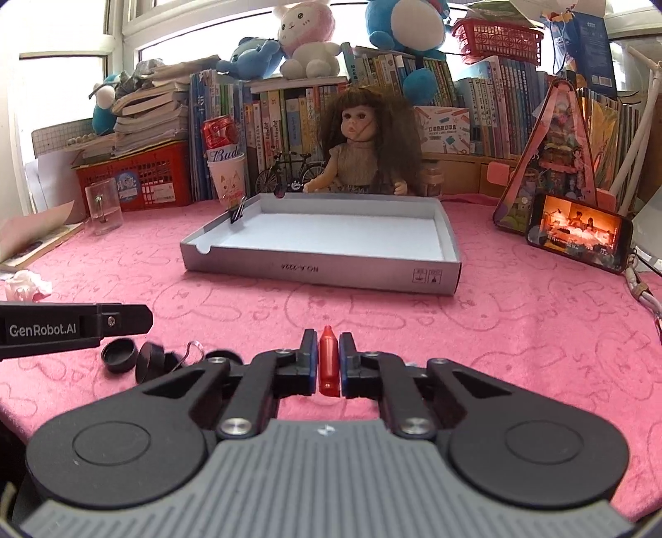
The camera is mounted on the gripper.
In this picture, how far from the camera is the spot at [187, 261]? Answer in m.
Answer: The depth is 0.335 m.
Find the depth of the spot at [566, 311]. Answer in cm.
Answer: Somewhere near 23.6 cm.
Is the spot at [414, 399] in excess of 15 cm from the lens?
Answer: no
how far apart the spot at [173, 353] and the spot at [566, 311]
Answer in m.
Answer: Close to 0.346 m.
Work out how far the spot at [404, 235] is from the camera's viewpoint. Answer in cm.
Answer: The camera is 40.9 cm from the spot at [404, 235].
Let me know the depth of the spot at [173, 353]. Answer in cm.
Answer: Maybe 18.6 cm.
